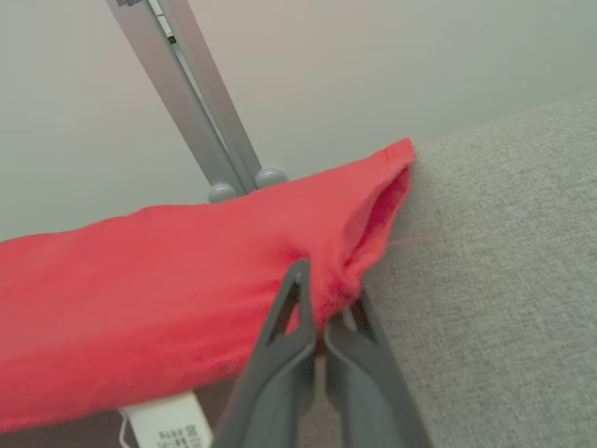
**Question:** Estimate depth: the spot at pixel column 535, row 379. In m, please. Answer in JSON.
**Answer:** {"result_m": 0.145}

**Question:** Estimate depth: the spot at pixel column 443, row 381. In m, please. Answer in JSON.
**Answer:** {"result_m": 0.155}

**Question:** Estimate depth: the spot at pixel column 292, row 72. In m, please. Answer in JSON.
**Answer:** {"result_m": 0.542}

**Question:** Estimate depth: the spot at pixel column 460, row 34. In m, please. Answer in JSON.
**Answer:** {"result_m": 0.513}

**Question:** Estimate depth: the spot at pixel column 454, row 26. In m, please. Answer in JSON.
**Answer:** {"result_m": 0.510}

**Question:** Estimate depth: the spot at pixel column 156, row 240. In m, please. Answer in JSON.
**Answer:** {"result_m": 0.198}

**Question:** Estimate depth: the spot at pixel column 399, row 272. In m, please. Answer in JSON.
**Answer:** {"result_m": 0.203}

